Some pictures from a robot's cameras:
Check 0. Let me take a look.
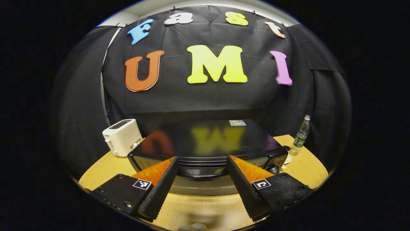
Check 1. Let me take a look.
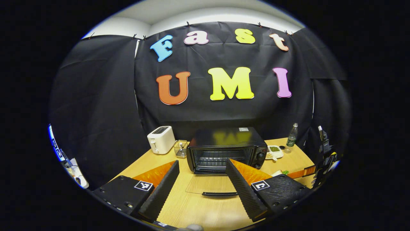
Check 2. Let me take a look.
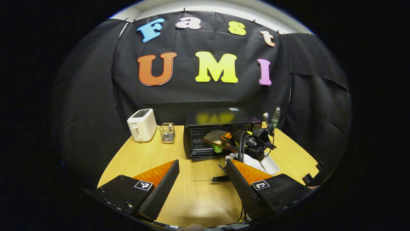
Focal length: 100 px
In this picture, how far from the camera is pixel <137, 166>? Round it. 33 cm from the camera.
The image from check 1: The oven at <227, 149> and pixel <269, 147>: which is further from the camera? Probably pixel <269, 147>.
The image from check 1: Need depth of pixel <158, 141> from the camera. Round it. Estimated at 56 cm.
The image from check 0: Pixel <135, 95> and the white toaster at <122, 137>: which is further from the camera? Pixel <135, 95> is the more distant one.
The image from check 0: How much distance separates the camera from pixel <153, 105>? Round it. It's 53 cm away.
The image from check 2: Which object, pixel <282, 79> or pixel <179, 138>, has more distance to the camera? I think pixel <282, 79>.
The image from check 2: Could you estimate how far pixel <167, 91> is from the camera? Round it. Maybe 67 cm.
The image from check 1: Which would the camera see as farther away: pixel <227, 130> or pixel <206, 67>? Probably pixel <206, 67>.
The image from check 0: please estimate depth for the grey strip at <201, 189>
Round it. Its depth is about 16 cm.
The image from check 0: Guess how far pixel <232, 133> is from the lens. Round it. Roughly 23 cm.
